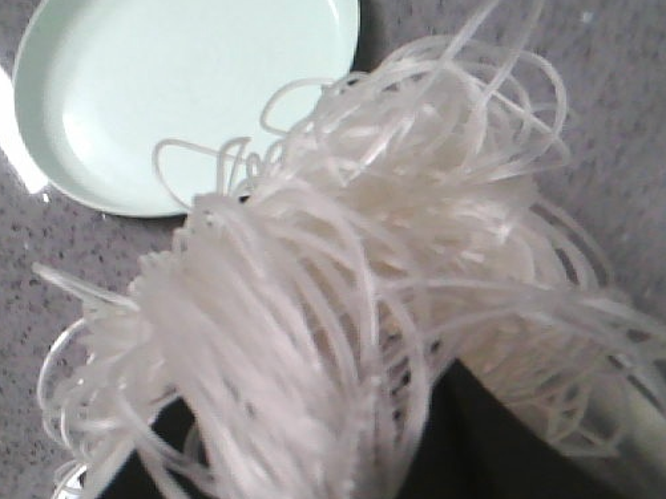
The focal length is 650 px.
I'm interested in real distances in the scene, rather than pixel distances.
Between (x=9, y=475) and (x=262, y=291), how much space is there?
0.242 meters

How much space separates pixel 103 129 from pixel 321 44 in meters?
0.123

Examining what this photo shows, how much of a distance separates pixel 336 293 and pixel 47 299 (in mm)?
246

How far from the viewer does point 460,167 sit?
6.27 inches

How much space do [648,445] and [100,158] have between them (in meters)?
0.271

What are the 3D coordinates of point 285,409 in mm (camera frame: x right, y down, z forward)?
(-7, 22, 90)

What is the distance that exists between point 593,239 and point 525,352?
0.133 metres

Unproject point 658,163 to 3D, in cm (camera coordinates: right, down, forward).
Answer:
(13.7, -3.7, 28.4)

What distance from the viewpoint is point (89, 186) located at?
322mm

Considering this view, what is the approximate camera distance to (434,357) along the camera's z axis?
10.2 centimetres

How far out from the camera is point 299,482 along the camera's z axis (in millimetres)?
85

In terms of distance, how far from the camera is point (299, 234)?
0.115 metres

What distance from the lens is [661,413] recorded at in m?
0.230

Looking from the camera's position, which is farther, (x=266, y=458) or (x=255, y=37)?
(x=255, y=37)

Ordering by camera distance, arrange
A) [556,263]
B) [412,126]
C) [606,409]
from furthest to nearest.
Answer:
[606,409], [556,263], [412,126]

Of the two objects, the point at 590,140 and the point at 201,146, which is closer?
the point at 590,140

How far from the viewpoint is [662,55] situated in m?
0.301

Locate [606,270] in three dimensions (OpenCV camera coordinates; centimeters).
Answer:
(10.9, 0.8, 27.0)

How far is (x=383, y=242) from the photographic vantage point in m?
0.126

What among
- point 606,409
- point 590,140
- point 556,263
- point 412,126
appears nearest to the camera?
point 412,126

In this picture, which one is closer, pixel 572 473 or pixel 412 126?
pixel 572 473

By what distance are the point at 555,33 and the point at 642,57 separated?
0.040 metres

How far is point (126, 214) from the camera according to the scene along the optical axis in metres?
0.298
